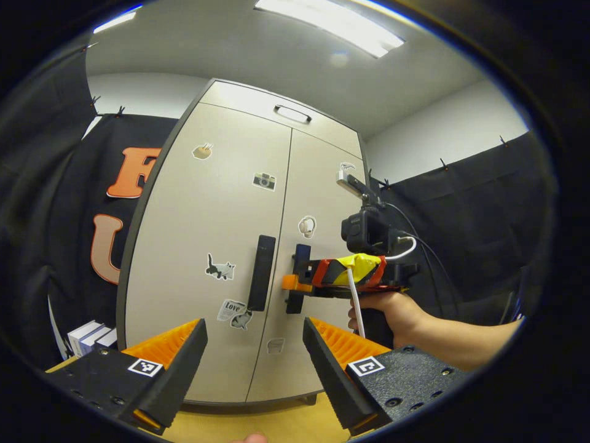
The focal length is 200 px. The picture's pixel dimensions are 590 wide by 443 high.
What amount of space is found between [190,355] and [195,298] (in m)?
0.22

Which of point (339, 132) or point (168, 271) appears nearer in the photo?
point (168, 271)

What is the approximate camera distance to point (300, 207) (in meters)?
0.42

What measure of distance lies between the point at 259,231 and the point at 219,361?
0.30 metres

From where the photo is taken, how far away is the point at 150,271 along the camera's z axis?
0.809 ft

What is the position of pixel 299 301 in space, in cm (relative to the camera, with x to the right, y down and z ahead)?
(1.4, 16.9, 34.1)

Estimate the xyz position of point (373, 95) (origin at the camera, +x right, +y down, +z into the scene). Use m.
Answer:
(1.036, -1.656, 1.736)

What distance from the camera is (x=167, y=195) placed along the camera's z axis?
0.29 meters

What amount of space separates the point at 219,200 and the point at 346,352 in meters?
0.33

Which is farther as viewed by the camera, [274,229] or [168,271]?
[274,229]

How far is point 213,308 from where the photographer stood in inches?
11.26

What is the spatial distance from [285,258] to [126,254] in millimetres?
294

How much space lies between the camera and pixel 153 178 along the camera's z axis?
280mm

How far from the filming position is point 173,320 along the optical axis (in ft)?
0.80

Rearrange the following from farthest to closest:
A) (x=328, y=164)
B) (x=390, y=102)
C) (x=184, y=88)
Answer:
(x=390, y=102) > (x=184, y=88) > (x=328, y=164)

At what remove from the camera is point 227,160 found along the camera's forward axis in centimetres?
36.6

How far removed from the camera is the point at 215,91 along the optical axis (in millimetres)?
410

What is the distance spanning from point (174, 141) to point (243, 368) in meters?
0.54

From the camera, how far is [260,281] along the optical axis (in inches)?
12.10

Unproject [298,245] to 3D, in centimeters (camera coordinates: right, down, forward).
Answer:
(0.7, 5.2, 36.8)

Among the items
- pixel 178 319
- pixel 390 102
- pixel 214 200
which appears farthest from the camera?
pixel 390 102

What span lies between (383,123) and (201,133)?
8.524 ft
